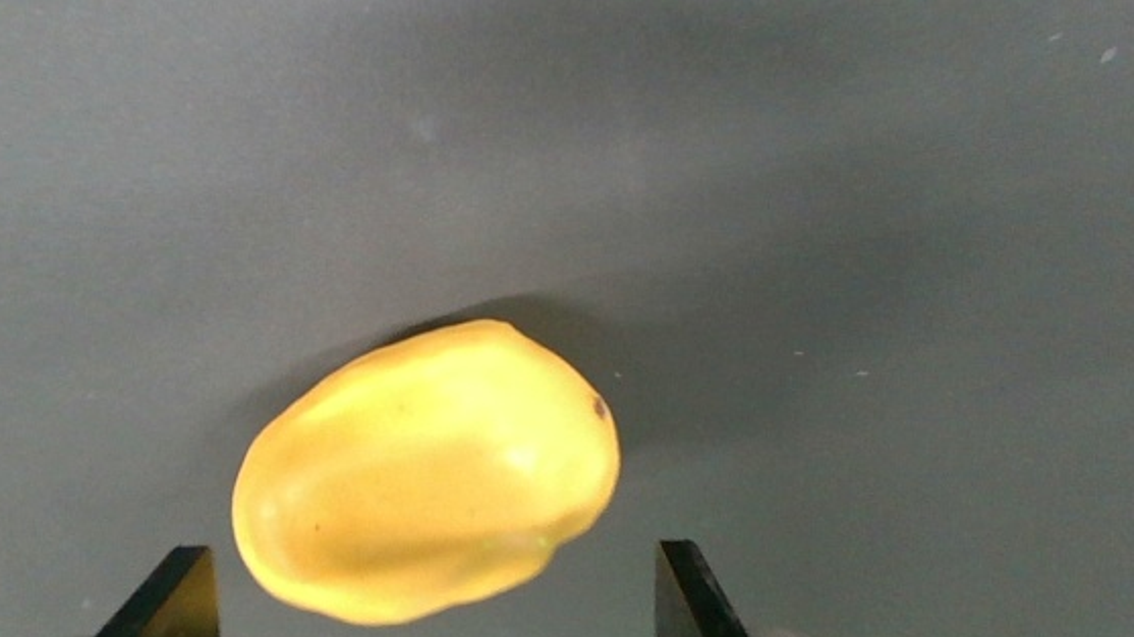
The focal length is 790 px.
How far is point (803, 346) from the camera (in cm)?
19.1
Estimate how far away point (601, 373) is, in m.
0.193
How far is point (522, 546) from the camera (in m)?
0.160
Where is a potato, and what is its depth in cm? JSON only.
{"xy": [426, 497], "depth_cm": 15.7}
